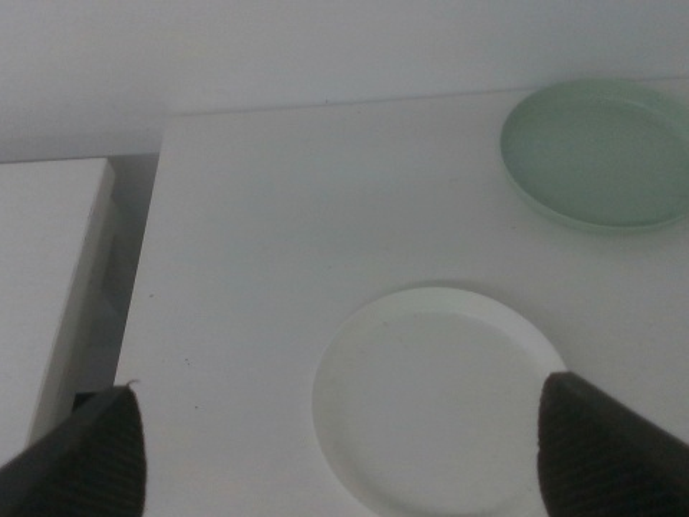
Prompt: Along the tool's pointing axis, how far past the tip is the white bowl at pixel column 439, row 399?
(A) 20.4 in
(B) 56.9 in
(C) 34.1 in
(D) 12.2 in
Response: (D)

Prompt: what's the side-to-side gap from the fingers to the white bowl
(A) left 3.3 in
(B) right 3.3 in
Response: (B)

